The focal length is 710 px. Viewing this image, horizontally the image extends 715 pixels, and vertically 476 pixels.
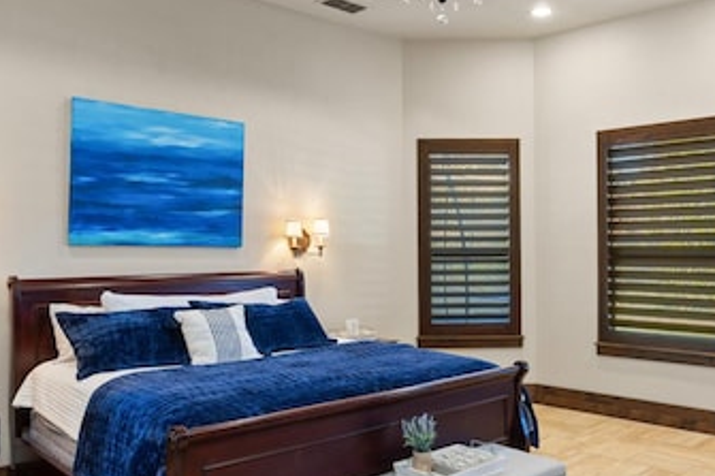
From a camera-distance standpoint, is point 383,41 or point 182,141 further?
point 383,41

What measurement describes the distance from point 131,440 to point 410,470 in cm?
114

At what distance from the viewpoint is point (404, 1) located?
5379mm

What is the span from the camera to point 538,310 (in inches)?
246

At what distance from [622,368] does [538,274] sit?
43.1 inches

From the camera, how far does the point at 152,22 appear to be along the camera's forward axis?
4.97m

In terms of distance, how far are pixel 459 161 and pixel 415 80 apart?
837mm

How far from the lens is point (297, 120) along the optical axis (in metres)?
5.75

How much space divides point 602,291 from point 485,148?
64.0 inches

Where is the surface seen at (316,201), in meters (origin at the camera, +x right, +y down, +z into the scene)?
(-0.31, -0.29, 5.85)

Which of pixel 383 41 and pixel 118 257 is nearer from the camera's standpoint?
pixel 118 257

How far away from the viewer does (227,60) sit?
5.35m

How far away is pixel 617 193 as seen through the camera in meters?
5.73

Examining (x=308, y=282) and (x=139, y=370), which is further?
(x=308, y=282)

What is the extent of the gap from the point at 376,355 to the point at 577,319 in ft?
8.51

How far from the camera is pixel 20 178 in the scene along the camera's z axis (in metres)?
4.45

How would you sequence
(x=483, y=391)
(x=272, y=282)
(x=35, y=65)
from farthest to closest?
(x=272, y=282) → (x=35, y=65) → (x=483, y=391)

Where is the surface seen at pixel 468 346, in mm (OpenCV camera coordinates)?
(996, 967, 6261)

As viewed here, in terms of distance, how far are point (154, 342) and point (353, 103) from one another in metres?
2.87

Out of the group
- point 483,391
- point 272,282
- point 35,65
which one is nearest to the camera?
point 483,391

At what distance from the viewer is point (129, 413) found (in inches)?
121

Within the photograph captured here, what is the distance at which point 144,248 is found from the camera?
16.2ft

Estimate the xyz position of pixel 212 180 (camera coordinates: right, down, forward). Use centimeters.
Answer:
(-102, -41, 523)
